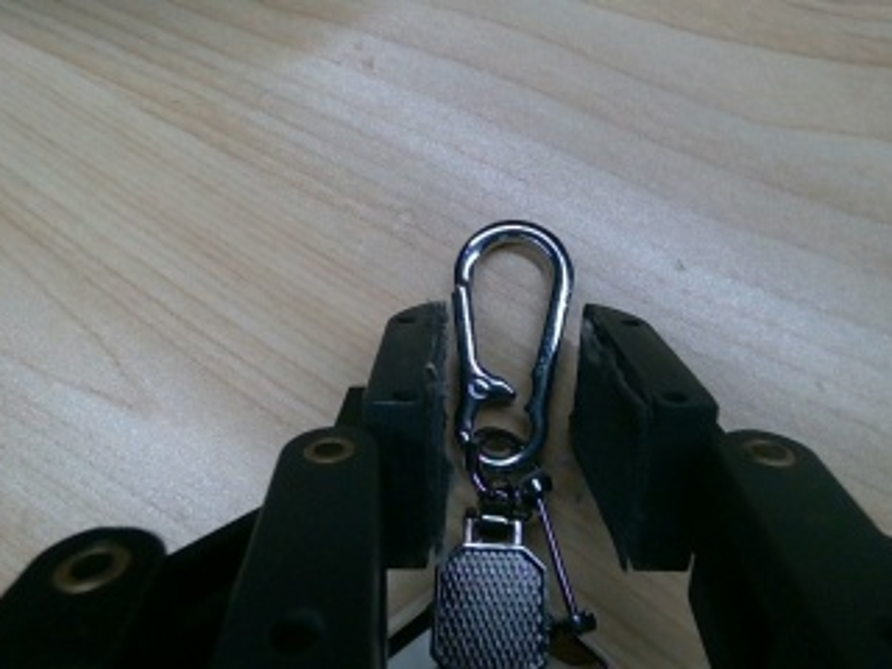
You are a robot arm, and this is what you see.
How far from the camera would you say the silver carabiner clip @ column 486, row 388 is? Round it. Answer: Roughly 9 cm
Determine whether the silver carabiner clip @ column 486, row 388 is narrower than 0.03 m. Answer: Yep
